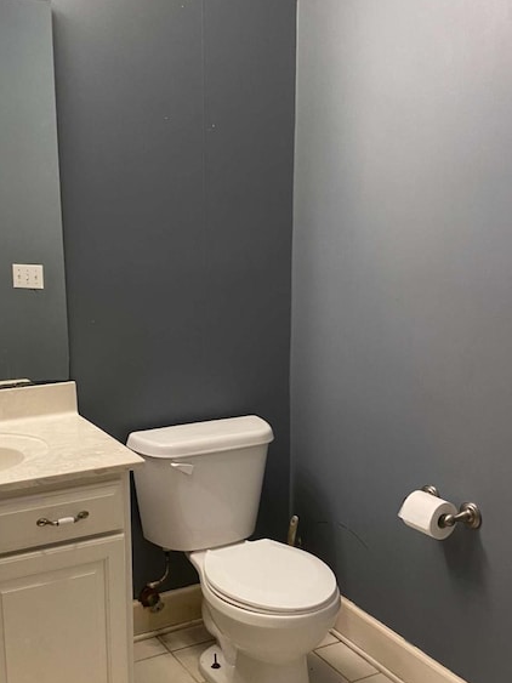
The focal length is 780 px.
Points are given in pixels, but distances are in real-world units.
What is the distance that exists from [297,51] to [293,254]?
652 mm

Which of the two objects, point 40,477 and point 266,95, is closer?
point 40,477

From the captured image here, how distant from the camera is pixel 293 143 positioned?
2.61 metres

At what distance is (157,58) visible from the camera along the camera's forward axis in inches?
91.9

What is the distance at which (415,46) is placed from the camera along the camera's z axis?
2.12 metres

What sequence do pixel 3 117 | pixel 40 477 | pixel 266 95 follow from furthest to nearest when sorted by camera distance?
pixel 266 95
pixel 3 117
pixel 40 477

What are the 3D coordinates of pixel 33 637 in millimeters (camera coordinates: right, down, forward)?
(-520, 693, 1764)

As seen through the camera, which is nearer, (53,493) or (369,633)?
(53,493)

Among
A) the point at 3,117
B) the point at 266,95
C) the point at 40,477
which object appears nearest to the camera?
the point at 40,477

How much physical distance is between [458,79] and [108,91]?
0.98 metres

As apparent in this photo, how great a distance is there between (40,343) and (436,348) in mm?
1117

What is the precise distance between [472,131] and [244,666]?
154 centimetres

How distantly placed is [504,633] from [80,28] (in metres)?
1.99

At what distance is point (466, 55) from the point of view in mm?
1962

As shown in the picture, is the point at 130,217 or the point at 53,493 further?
the point at 130,217

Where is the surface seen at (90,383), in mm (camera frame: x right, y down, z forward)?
(-509, 131, 2354)

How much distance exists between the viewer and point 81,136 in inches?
88.5

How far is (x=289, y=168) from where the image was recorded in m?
2.61

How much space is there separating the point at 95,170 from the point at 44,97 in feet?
0.80

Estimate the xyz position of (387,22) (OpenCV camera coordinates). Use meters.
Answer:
(0.36, -0.88, 2.21)

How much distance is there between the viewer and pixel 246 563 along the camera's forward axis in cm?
218

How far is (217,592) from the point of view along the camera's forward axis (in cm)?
205

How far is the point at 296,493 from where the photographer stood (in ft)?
9.03
